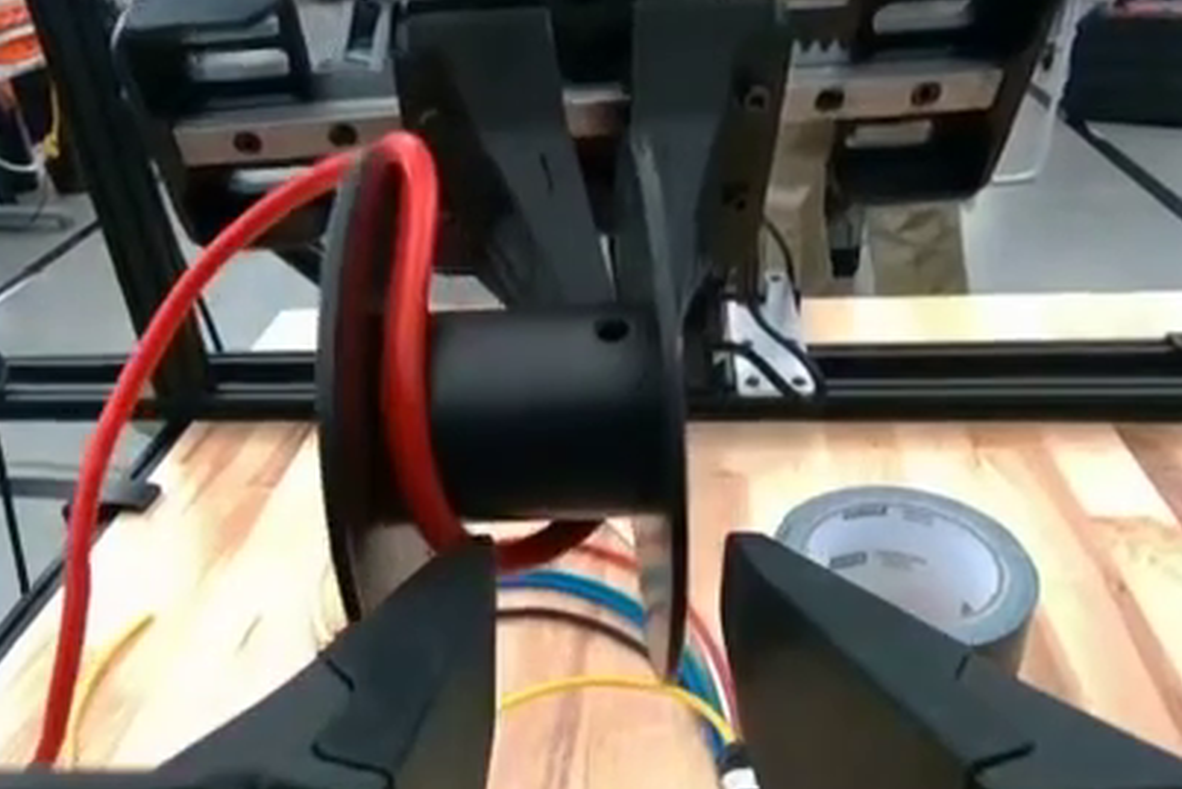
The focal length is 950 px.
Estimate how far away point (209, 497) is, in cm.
62.0
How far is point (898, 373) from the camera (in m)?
0.645
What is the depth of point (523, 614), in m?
0.498
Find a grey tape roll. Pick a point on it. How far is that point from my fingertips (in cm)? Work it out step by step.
Where the fingertips would meet: at (614, 575), depth ≈ 10.9 cm
Grey tape roll: at (907, 541), depth ≈ 43.5 cm
Forward = object depth - fingertip depth = 43.5 - 10.9 = 32.6 cm
Right of the fingertips ≈ 16.7 cm
Down from the fingertips ≈ 4.0 cm
Total distance = sqrt(forward^2 + right^2 + down^2) = sqrt(32.6^2 + 16.7^2 + 4.0^2) = 36.8 cm
